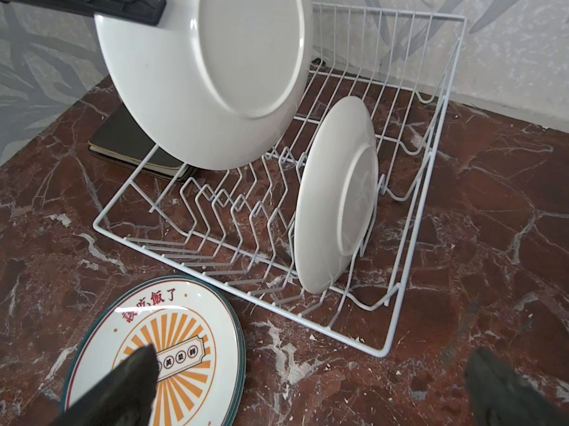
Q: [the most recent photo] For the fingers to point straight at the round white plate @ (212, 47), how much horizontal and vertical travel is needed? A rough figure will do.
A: 5 cm to the left / 7 cm up
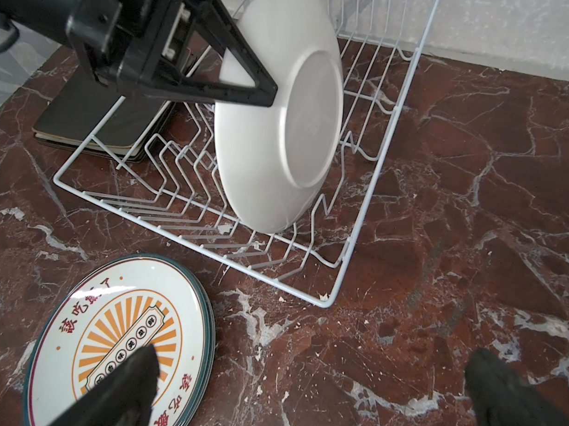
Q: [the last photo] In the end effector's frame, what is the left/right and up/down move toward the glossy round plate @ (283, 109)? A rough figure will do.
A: 1 cm to the left / 3 cm up
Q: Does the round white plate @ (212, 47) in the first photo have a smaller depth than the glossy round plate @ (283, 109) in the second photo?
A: yes
